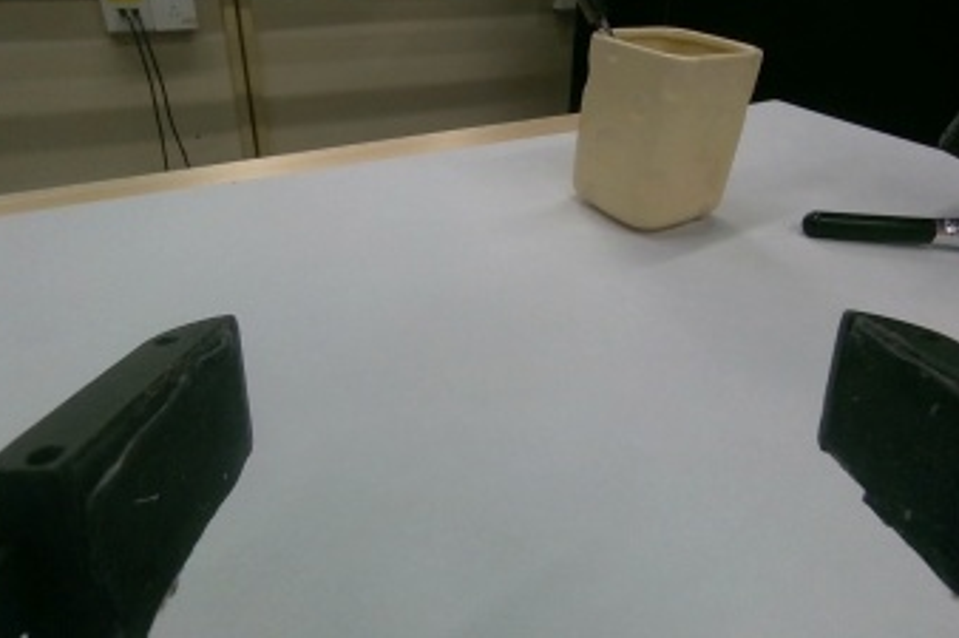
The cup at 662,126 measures 9.7 centimeters across.
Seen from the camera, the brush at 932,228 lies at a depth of 38.7 centimeters.
